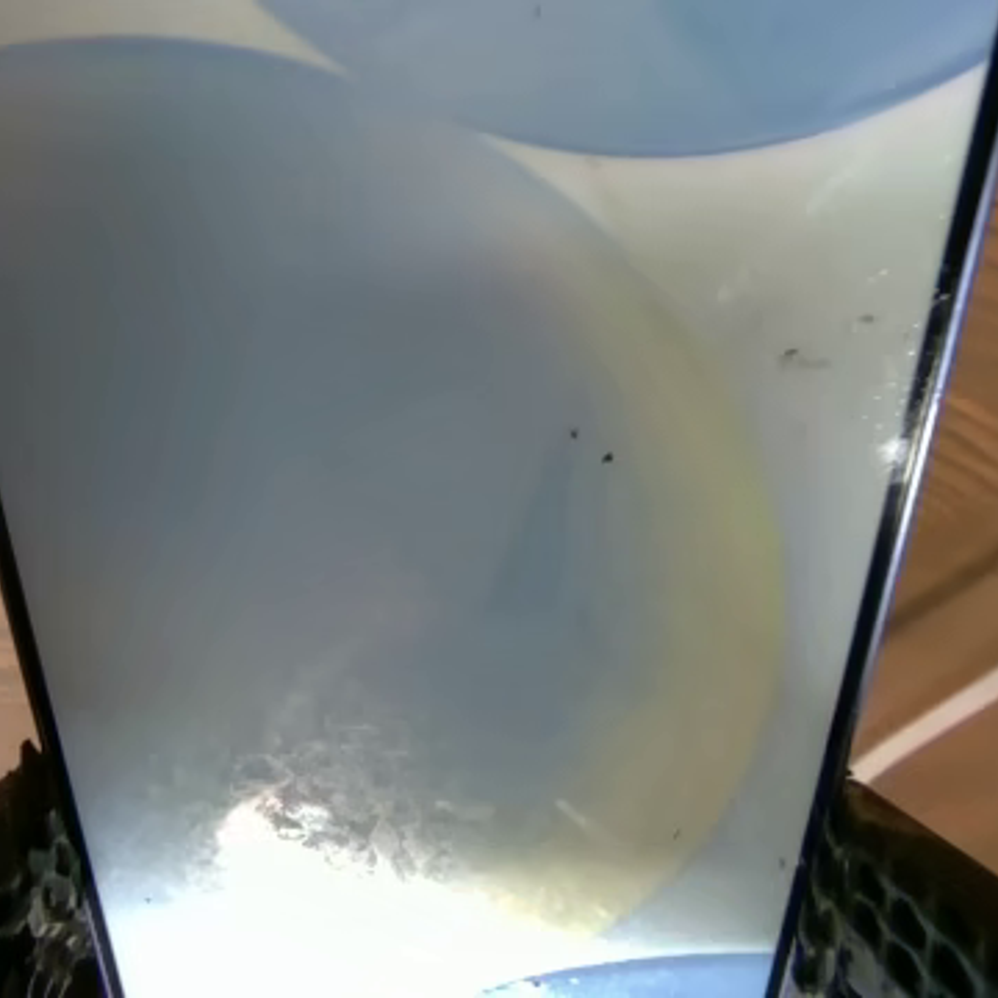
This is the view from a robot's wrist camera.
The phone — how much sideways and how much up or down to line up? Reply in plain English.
Needs 1 mm to the right and 57 mm up to point at the phone.
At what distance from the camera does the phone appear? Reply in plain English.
Roughly 66 mm.
